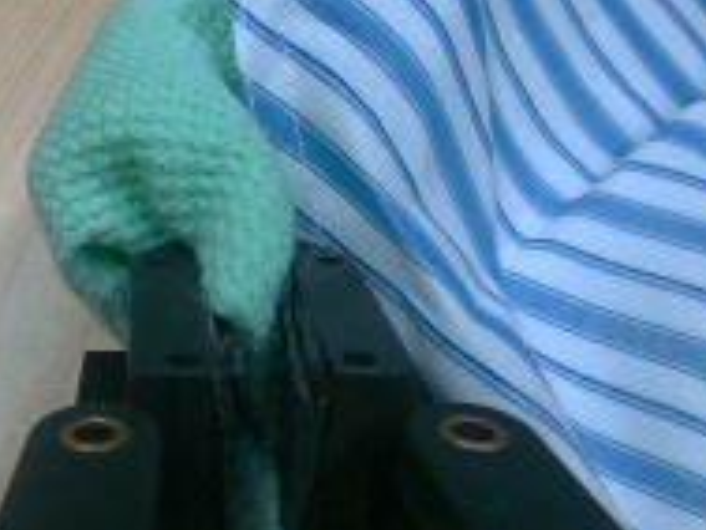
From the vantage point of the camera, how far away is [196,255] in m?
0.10

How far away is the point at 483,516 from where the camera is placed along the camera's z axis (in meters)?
0.07

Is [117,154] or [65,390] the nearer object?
[117,154]

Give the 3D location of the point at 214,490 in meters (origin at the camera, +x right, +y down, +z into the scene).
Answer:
(-0.014, 0.023, 0.082)

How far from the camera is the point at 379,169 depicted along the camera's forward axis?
0.11 m

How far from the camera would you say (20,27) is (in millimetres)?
177

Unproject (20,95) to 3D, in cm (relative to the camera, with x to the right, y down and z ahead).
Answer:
(-7.2, -3.7, 16.9)

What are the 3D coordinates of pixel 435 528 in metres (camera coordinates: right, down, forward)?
(0.007, 0.022, 0.069)

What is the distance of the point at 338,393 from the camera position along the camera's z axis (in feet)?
0.26

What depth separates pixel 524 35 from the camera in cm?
14.0

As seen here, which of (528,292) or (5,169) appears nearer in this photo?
(528,292)

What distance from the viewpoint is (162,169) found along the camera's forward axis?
0.09 meters

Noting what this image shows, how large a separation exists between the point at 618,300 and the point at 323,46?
0.06 m

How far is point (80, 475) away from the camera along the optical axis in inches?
2.51

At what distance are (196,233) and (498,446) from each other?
0.04 meters

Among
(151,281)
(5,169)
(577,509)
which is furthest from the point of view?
(5,169)

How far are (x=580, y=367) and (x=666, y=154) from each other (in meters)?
0.04

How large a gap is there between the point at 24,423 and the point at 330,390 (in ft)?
0.27

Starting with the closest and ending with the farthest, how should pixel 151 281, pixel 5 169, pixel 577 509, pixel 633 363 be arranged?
pixel 577 509
pixel 151 281
pixel 633 363
pixel 5 169

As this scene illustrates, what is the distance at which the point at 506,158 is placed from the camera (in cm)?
13.6

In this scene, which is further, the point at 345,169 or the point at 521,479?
the point at 345,169

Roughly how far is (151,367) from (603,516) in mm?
40

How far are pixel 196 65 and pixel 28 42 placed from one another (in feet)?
0.32
